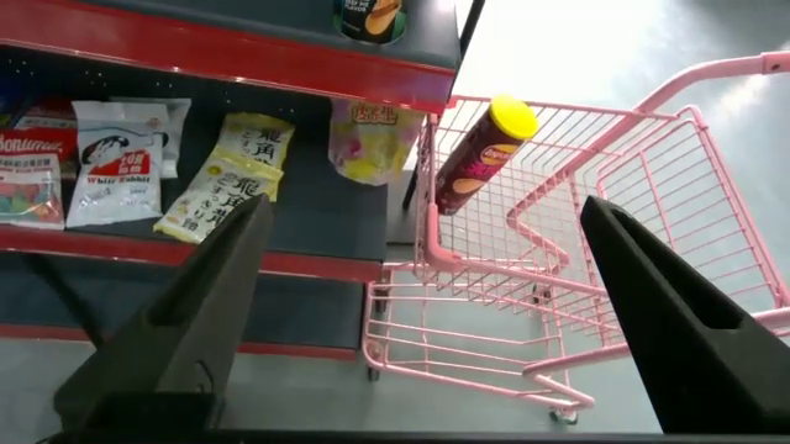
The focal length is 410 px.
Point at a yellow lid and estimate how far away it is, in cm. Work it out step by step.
Pixel: (514, 117)
Opposite edges: (491, 106), (536, 129)
Span in pixels = √((536 − 491)² + (129 − 106)²) = 51 px
True span ≈ 6.2 cm
Distance = focal length × true span ÷ span in pixels = 410 × 6.2 ÷ 51 = 49.8 cm
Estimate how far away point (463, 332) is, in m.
1.163
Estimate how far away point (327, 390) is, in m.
1.065
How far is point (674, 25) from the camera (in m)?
2.399
